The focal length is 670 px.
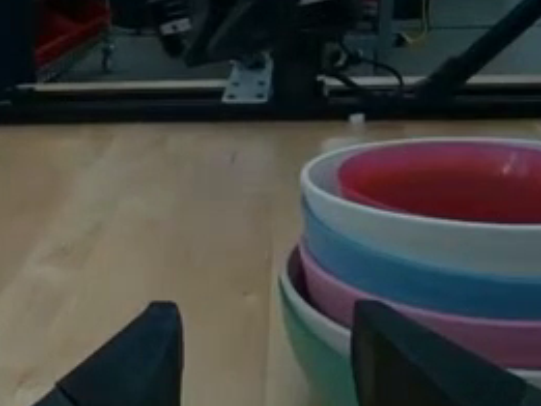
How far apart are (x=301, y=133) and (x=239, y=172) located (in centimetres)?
12.0

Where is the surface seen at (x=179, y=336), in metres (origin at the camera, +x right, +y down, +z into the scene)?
(-0.013, 0.019, 0.097)

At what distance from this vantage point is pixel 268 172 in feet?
2.019

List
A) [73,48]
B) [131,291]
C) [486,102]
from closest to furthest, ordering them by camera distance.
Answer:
[131,291] < [486,102] < [73,48]

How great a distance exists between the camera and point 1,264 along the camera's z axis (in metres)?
0.465

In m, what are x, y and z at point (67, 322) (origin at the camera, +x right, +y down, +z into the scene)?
(-0.125, 0.073, 0.401)

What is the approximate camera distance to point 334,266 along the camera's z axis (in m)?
0.269

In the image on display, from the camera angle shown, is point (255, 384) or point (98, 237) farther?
point (98, 237)

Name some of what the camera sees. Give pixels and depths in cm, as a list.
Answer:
- red bowl (488, 183): 34.0 cm

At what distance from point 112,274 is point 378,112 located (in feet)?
1.312

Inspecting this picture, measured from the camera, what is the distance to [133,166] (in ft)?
2.089

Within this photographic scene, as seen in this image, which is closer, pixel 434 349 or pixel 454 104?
pixel 434 349

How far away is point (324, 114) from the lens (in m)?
0.750

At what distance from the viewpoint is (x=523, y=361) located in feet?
0.813

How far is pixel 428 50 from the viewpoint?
12.523 ft

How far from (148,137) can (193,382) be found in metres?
0.407

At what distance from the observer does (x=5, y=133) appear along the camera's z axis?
2.389 feet

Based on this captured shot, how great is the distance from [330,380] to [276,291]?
0.164 metres
